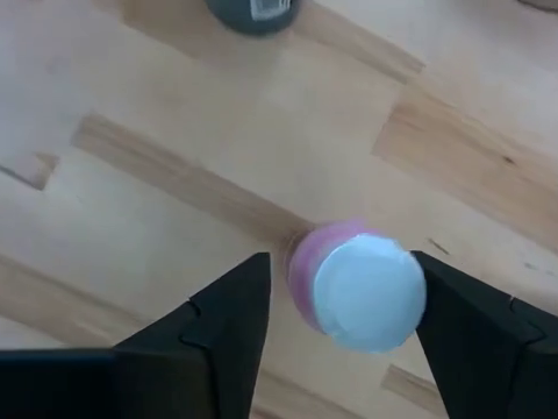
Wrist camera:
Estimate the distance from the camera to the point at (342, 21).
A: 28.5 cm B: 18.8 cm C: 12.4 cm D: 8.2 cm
B
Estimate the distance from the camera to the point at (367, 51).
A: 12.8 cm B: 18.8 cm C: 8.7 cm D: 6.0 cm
B
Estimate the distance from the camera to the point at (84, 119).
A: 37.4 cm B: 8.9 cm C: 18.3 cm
C
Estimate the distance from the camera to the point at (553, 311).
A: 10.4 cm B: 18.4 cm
B
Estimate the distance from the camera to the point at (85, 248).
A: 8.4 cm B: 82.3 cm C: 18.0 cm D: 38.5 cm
C
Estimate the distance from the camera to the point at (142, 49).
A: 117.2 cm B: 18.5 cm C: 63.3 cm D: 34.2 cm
B
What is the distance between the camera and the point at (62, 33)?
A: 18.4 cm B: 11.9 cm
A
